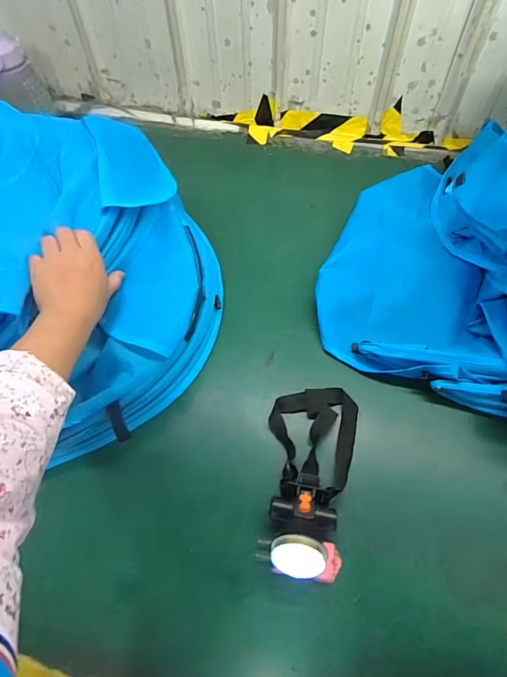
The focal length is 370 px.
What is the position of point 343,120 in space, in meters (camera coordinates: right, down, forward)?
(0.196, -0.477, 0.821)

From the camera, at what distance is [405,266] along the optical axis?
0.599m

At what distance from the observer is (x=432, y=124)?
770 millimetres

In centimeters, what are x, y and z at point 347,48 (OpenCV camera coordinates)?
(17.9, -55.1, 71.2)

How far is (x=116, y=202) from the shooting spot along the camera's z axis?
48.7 cm

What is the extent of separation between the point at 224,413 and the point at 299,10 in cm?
72.2

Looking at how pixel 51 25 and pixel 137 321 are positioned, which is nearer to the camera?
pixel 137 321

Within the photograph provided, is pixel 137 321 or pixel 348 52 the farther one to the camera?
pixel 348 52

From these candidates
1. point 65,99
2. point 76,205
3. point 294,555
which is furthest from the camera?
point 65,99

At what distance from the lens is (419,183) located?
2.304 ft

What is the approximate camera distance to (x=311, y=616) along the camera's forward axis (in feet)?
1.285

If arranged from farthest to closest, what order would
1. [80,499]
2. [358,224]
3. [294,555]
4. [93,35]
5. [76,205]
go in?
[93,35], [358,224], [76,205], [80,499], [294,555]

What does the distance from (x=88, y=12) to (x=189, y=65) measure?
0.716 ft

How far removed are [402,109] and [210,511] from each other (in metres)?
0.834

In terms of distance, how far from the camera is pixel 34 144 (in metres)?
0.572

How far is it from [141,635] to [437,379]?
1.481 ft

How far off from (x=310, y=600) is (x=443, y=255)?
0.517 metres

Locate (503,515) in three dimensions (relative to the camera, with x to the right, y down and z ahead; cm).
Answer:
(28.2, 19.9, 42.1)

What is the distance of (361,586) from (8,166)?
76.1cm

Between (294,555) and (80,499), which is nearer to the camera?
(294,555)

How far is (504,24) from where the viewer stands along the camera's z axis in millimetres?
625

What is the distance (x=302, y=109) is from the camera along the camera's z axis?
2.677 ft

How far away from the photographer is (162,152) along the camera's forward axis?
2.637 ft
